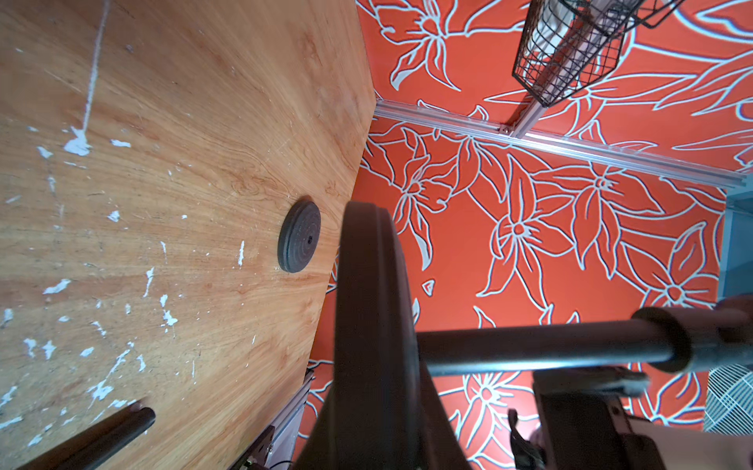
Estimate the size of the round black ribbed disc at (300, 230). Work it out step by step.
Real span ≈ 10.6 cm
Endpoints: (290, 271), (308, 200)
Span in the image = √((308 - 290)² + (271 - 200)²) = 73 px
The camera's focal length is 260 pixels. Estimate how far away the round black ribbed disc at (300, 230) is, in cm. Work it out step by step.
Depth = focal length · real span / span in the image = 260 · 10.6 / 73 = 37.8 cm
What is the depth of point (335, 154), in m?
0.51
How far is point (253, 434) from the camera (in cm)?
6.4
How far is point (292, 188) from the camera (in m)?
0.38
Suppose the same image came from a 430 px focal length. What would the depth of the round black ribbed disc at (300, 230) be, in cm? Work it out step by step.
Depth = focal length · real span / span in the image = 430 · 10.6 / 73 = 62.4 cm
